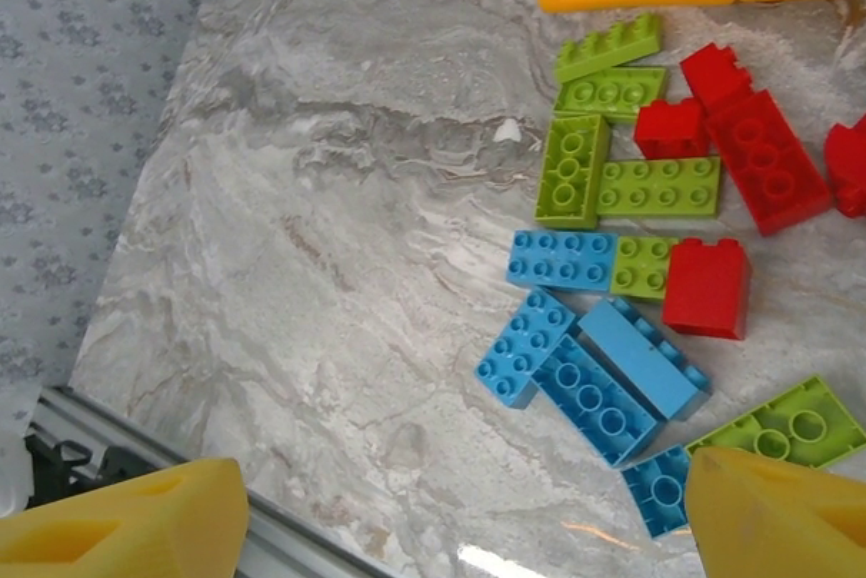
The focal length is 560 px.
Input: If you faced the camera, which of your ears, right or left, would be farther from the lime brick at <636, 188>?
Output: right
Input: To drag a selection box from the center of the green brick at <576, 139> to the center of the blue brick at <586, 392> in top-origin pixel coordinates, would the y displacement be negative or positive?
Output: positive
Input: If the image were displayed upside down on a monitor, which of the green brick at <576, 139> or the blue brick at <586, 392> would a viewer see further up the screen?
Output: the blue brick
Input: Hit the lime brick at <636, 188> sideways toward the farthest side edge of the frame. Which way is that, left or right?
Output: left
